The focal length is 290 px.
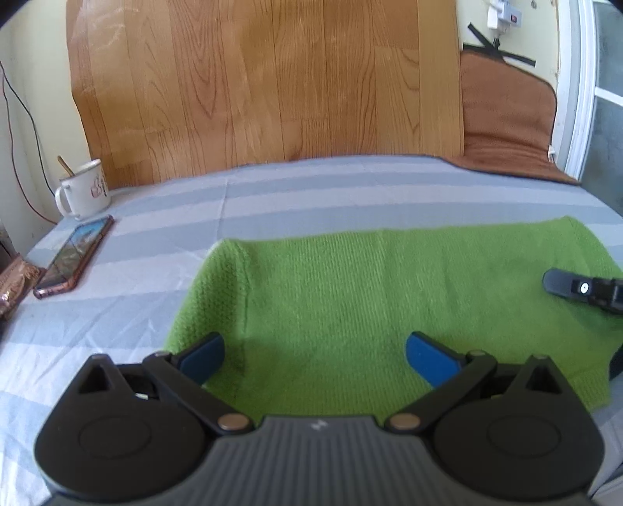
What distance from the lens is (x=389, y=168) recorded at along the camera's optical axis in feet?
1.407

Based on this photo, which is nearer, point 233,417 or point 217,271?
point 233,417

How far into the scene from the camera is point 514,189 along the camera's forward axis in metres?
0.380

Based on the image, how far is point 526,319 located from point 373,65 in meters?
0.467

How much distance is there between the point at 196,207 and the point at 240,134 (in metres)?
0.195

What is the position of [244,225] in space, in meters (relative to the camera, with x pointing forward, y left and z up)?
(0.303, 0.076, 0.047)

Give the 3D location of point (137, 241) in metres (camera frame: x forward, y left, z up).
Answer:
(0.294, 0.208, 0.033)

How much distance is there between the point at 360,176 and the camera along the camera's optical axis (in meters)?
0.399

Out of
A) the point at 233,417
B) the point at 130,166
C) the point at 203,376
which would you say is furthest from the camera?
the point at 130,166

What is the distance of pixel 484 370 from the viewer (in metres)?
0.079

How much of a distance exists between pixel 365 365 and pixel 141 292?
19.8 centimetres

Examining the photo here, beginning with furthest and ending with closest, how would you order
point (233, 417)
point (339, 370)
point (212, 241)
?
point (212, 241) > point (339, 370) > point (233, 417)

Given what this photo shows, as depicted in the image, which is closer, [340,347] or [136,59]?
[340,347]

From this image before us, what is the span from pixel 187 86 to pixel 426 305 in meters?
0.496

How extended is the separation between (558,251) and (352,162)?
1.146 feet

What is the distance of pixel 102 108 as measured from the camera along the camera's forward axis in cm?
37.3

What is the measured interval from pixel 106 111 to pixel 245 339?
0.532 m

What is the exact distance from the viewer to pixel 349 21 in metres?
0.358

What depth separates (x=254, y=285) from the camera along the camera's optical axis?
0.178m

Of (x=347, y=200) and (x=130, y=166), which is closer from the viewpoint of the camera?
(x=347, y=200)

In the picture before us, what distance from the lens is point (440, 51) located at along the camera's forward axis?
1.286 feet

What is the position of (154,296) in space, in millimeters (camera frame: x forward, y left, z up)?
(221, 137, -23)

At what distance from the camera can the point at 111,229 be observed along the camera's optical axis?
0.326 meters
